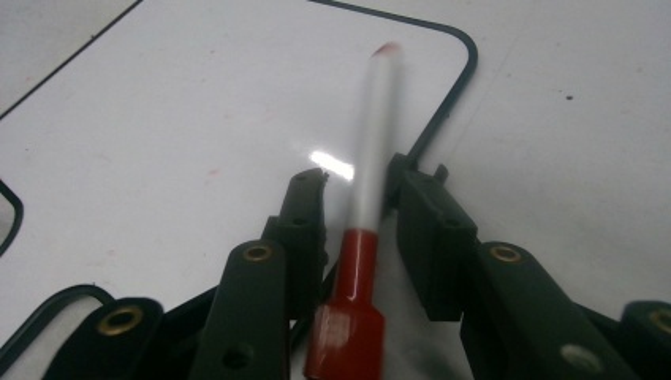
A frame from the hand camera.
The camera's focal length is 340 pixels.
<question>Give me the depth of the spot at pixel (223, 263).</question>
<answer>That's 4.4 inches.</answer>
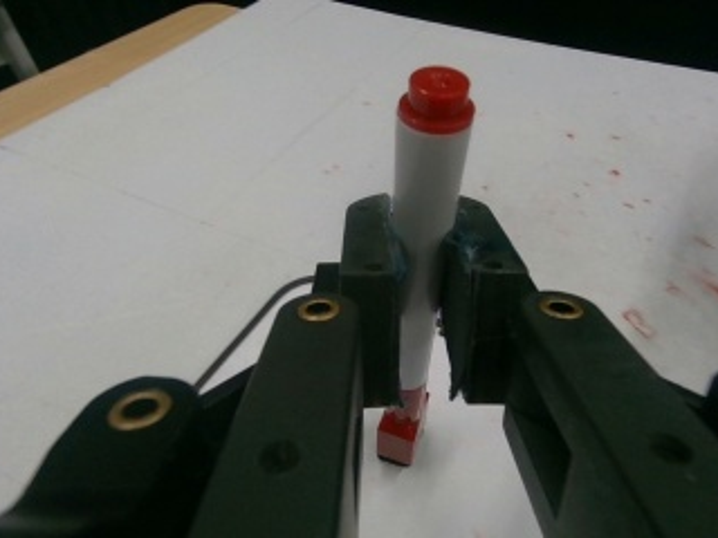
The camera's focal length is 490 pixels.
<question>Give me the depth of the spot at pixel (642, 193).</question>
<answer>That's 9.4 inches.</answer>
